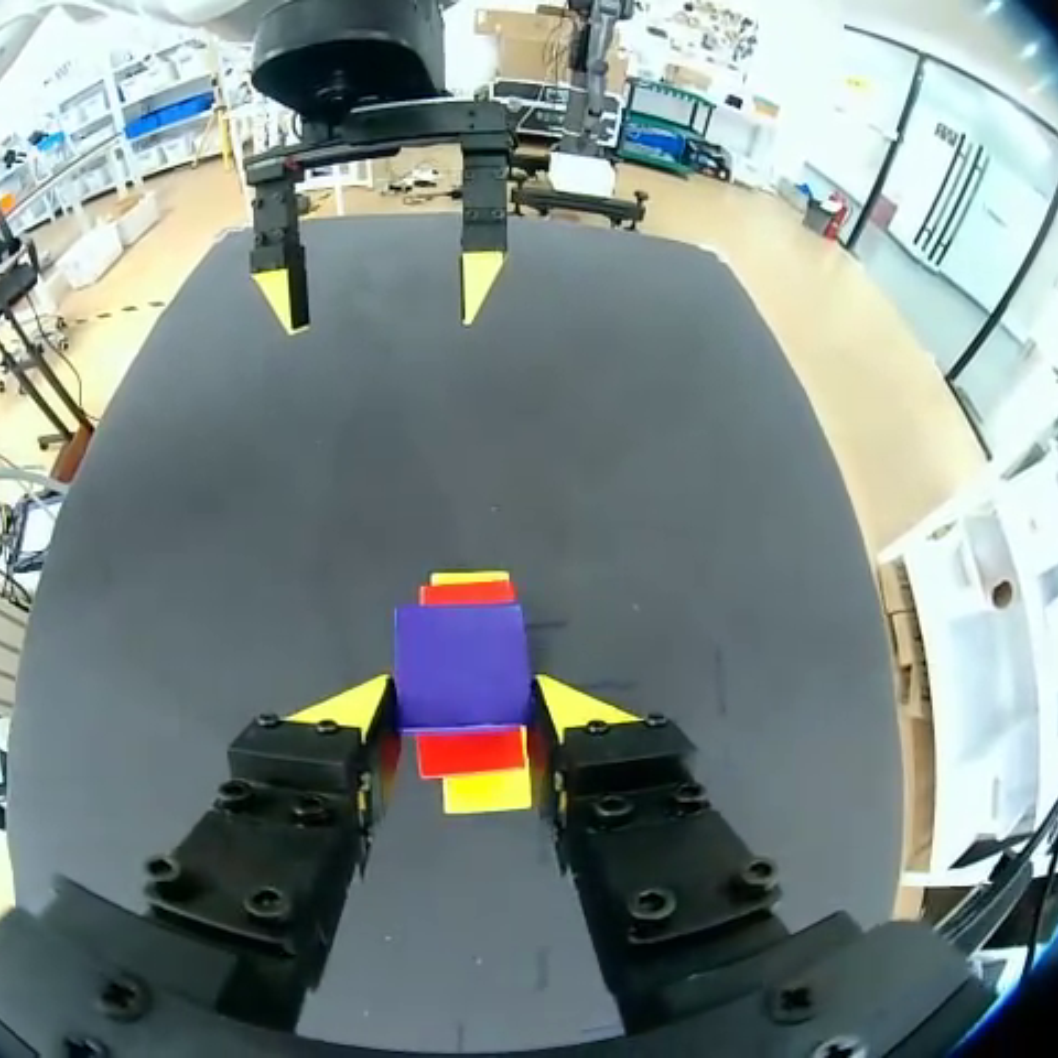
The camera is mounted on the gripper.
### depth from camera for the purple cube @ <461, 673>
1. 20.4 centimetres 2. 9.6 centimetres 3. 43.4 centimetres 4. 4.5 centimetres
2

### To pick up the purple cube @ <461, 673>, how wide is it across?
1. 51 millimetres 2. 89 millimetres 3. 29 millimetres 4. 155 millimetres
3

